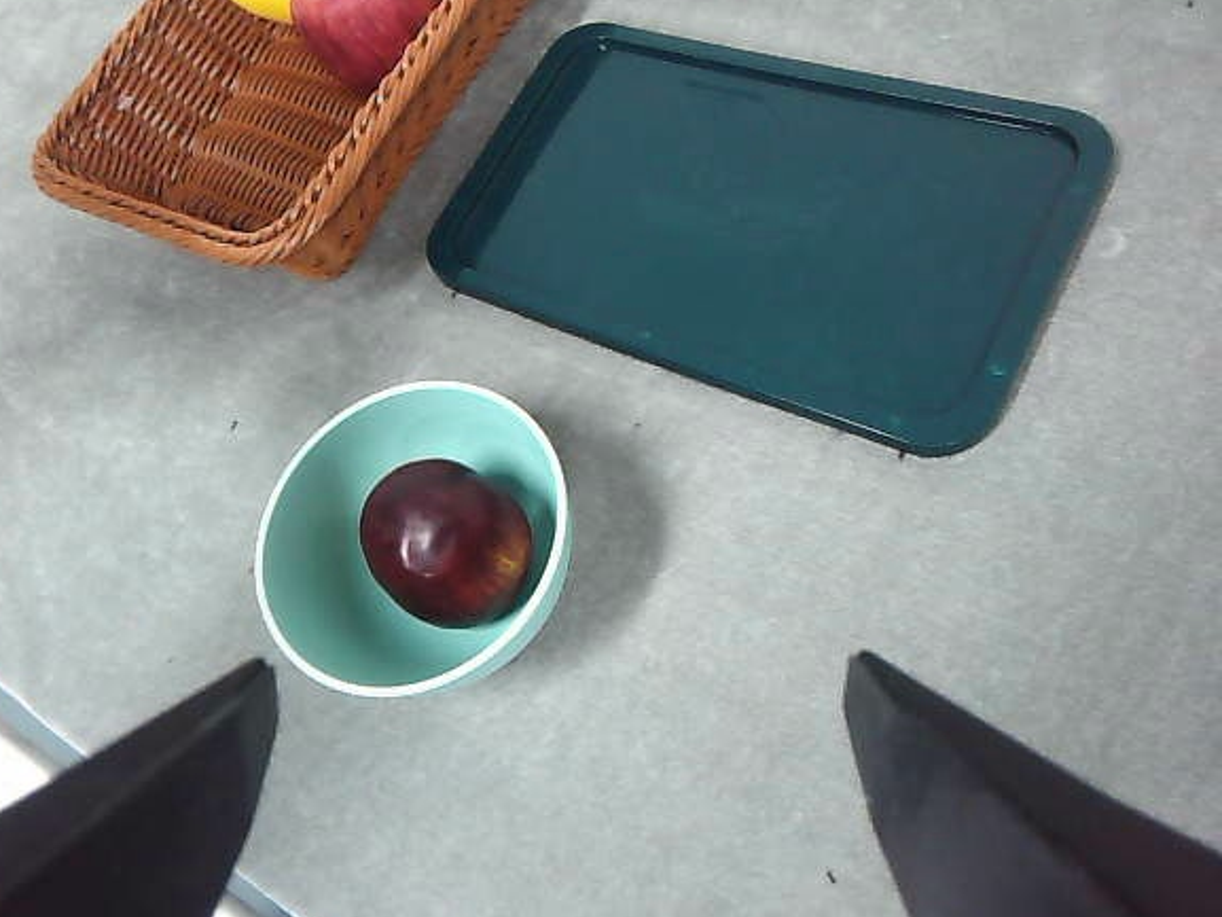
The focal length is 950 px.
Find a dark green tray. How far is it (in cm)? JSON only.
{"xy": [837, 246], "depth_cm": 39.8}
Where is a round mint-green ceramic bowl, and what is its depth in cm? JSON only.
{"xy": [329, 617], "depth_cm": 35.6}
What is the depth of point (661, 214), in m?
0.433
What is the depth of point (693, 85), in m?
0.458
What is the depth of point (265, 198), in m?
0.504
